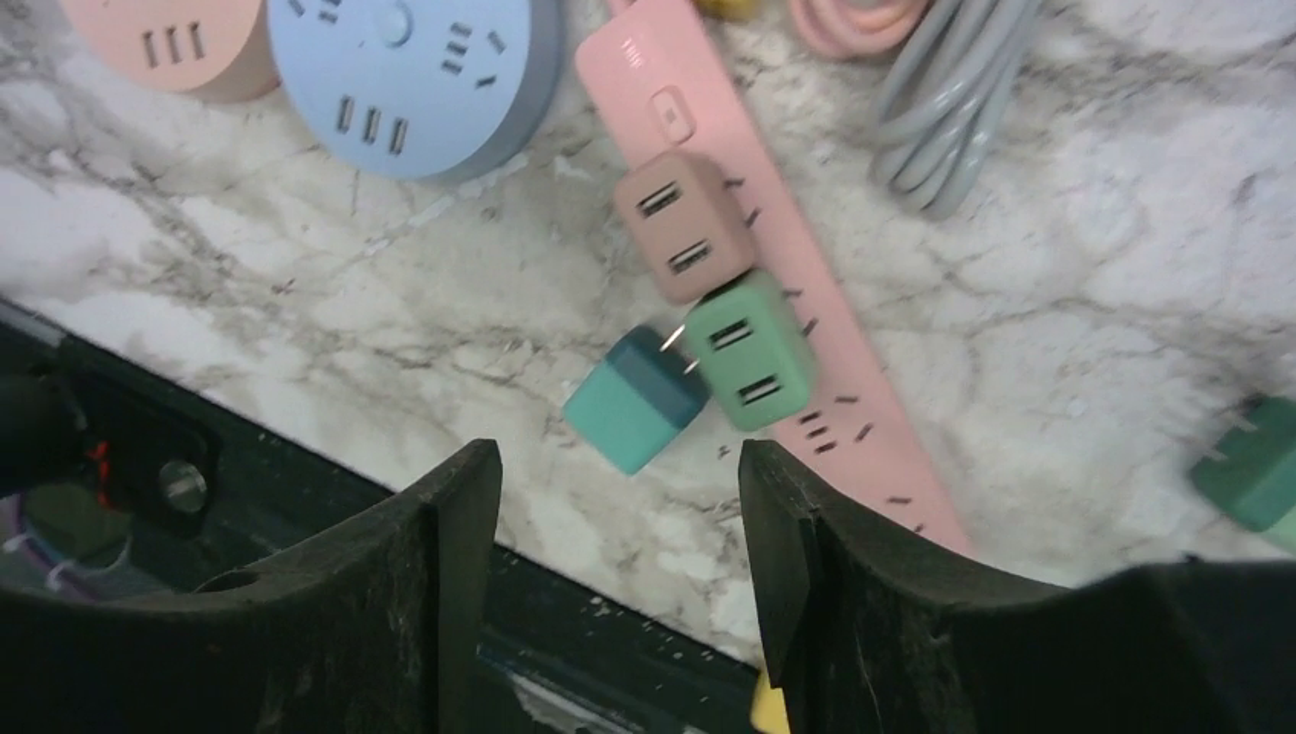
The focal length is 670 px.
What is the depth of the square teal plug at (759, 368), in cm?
19.3
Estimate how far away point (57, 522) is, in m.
0.394
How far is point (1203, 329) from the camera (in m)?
0.221
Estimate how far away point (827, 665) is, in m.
0.083
